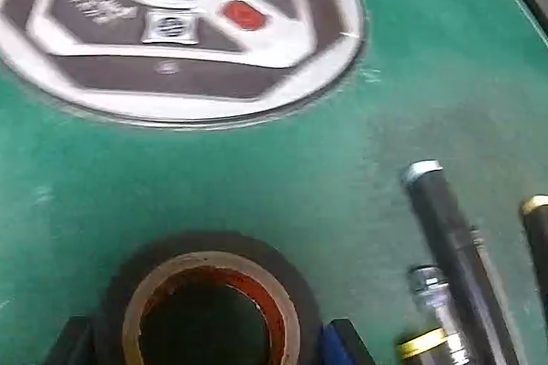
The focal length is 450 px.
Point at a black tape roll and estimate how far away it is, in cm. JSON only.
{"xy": [212, 258], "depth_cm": 12.3}
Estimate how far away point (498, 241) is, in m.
0.161
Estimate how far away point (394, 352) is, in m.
0.135
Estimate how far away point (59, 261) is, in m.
0.135
